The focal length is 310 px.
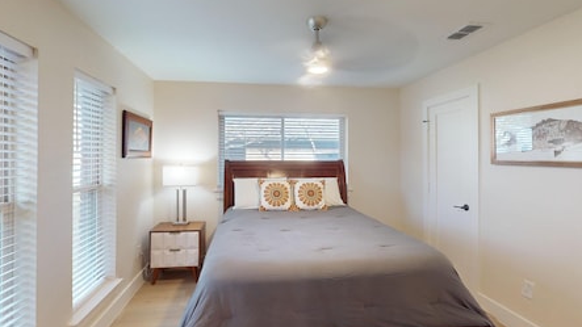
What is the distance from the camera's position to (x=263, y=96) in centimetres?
401

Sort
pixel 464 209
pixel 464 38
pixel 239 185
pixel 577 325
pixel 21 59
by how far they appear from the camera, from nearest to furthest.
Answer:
1. pixel 21 59
2. pixel 577 325
3. pixel 464 38
4. pixel 464 209
5. pixel 239 185

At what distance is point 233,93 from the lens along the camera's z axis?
3.94 meters

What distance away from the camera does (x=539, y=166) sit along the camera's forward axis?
2.32 metres

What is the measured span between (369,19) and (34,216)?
7.80 ft

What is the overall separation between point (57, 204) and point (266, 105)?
8.65 feet

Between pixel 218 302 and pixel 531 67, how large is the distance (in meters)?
2.71

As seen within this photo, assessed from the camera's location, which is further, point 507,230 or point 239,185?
point 239,185

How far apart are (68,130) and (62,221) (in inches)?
22.8

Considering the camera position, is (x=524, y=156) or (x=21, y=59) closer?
(x=21, y=59)

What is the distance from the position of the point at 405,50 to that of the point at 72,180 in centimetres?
283

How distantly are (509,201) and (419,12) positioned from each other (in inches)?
65.7

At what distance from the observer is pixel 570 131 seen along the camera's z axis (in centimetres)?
210

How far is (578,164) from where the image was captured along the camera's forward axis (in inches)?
80.6

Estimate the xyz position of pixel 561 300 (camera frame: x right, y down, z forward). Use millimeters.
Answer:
(1815, 917, 2187)

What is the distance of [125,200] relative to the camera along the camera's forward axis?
9.50 ft

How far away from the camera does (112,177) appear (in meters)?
2.67

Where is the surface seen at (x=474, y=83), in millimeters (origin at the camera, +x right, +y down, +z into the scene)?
(1696, -749, 2929)

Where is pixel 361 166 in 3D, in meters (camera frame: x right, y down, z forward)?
(0.94, 0.03, 4.24)

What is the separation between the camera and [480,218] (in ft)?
9.43

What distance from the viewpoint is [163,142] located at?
150 inches

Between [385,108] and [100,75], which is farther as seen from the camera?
[385,108]

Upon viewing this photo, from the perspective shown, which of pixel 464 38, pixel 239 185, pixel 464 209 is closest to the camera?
pixel 464 38
